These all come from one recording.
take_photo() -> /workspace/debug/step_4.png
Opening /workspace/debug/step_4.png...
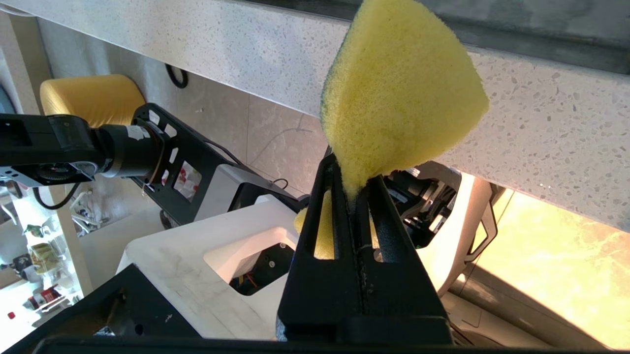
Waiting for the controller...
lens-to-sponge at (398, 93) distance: 10.2 cm.
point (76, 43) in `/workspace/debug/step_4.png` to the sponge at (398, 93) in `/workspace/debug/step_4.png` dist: 321.7 cm.
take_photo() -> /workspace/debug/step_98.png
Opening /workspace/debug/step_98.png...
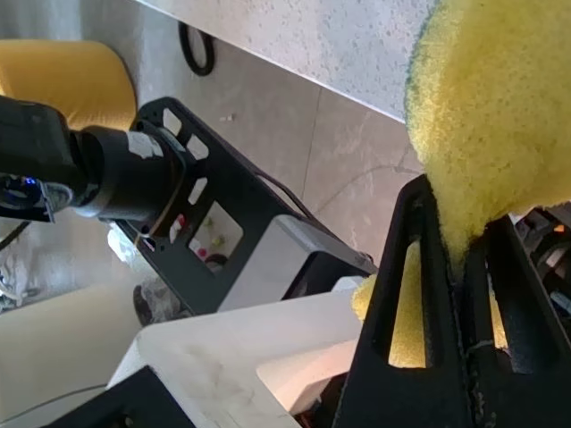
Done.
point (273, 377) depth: 33.1 cm.
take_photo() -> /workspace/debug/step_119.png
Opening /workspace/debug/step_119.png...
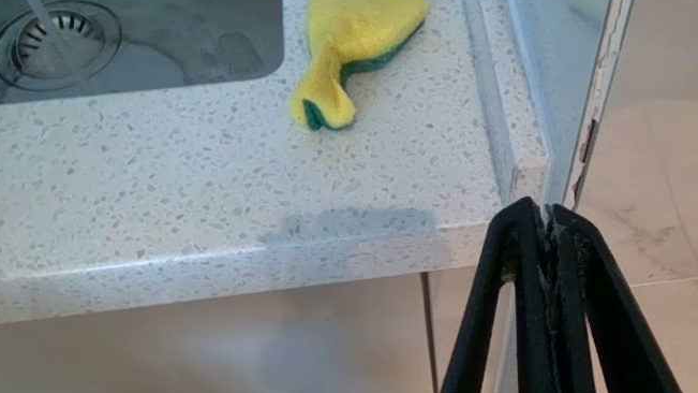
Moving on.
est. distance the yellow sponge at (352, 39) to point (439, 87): 4.7 cm.
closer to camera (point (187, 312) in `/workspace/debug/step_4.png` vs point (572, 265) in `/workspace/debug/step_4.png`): Point (187, 312) in `/workspace/debug/step_4.png`.
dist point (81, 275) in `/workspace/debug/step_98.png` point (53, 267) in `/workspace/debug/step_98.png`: 35.8 cm.
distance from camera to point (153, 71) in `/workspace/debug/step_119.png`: 71.9 cm.
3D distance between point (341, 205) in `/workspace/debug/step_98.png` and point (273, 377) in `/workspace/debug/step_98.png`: 136.3 cm.
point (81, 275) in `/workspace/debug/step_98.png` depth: 314.6 cm.
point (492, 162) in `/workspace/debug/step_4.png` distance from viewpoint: 27.1 cm.
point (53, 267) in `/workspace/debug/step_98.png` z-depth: 341.8 cm.
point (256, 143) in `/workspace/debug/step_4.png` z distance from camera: 168.5 cm.
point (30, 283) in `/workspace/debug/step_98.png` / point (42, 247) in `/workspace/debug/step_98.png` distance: 32.9 cm.
